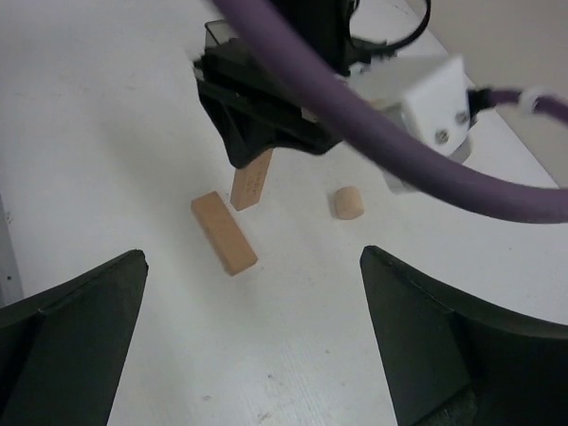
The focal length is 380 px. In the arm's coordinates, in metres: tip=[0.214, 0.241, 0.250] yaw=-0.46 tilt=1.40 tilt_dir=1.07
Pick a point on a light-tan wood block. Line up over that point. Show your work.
Light-tan wood block: at (248, 181)
Going straight down, the gripper lands at: (253, 256)
Offset right in the image: about 0.020 m
Offset up in the image: about 0.119 m
Image right, in the arm's axes = (cos(yaw), sin(yaw)) = (cos(-0.46), sin(-0.46)) = (0.896, -0.444)
Image up, in the arm's axes = (-sin(yaw), cos(yaw)) = (0.444, 0.896)
Move = offset right * image right + offset up * image up = 0.020 * (0.896, -0.444) + 0.119 * (0.444, 0.896) = (0.071, 0.098) m
Goal = tip + move = (0.214, 0.241) + (0.071, 0.098) = (0.285, 0.339) m
Distance to move = sqrt(0.071^2 + 0.098^2) = 0.121 m
Lined up to begin with (within 0.02 m)? 0.121 >= 0.02, so no
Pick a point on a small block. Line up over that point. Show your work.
Small block: at (229, 243)
Going straight down, the gripper lands at: (253, 256)
Offset right in the image: about 0.018 m (as if seen from straight overhead; perspective puts the point's pixel left of the landing spot)
Offset up in the image: about 0.103 m
Image right, in the arm's axes = (cos(yaw), sin(yaw)) = (cos(-0.46), sin(-0.46)) = (0.896, -0.444)
Image up, in the arm's axes = (-sin(yaw), cos(yaw)) = (0.444, 0.896)
Move = offset right * image right + offset up * image up = 0.018 * (0.896, -0.444) + 0.103 * (0.444, 0.896) = (0.062, 0.084) m
Goal = tip + move = (0.214, 0.241) + (0.062, 0.084) = (0.276, 0.325) m
Distance to move = sqrt(0.062^2 + 0.084^2) = 0.104 m
Lined up to begin with (within 0.02 m)? 0.104 >= 0.02, so no
